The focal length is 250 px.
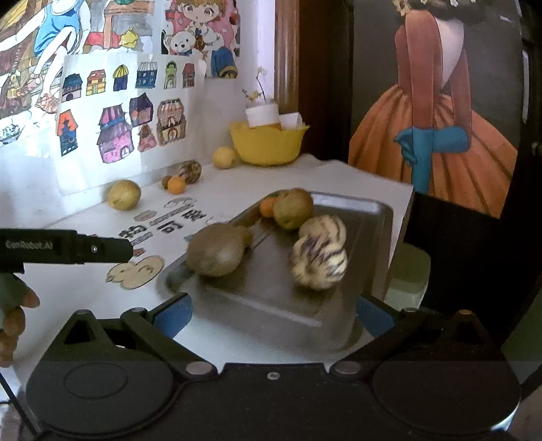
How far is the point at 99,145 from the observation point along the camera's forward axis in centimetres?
37.5

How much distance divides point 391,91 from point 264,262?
0.730m

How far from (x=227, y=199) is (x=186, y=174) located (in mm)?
126

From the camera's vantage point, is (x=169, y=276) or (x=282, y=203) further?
(x=282, y=203)

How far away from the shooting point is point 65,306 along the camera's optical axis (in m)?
0.194

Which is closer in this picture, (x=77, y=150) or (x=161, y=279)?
(x=161, y=279)

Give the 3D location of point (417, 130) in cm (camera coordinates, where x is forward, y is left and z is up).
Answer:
(66.6, -46.1, 33.0)

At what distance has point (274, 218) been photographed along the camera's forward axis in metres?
0.338

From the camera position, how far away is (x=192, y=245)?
241mm

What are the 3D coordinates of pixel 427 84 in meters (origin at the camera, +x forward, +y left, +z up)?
(0.578, -0.479, 0.464)

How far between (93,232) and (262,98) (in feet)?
1.746

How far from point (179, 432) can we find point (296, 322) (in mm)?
175

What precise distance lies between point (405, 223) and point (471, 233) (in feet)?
1.851

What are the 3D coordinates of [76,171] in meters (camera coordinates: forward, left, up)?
(0.348, 0.356, 0.112)

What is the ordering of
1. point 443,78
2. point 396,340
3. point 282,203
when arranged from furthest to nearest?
point 443,78, point 282,203, point 396,340

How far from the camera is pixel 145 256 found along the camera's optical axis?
0.929 feet

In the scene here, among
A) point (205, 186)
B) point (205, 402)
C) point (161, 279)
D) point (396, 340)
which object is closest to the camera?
point (205, 402)

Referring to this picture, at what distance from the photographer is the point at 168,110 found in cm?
47.8

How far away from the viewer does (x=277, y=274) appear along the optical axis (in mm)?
261

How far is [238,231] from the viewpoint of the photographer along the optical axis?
0.845 ft

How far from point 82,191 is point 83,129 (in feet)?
0.389

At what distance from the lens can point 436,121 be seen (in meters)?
0.618

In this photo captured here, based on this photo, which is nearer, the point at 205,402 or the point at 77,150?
the point at 205,402
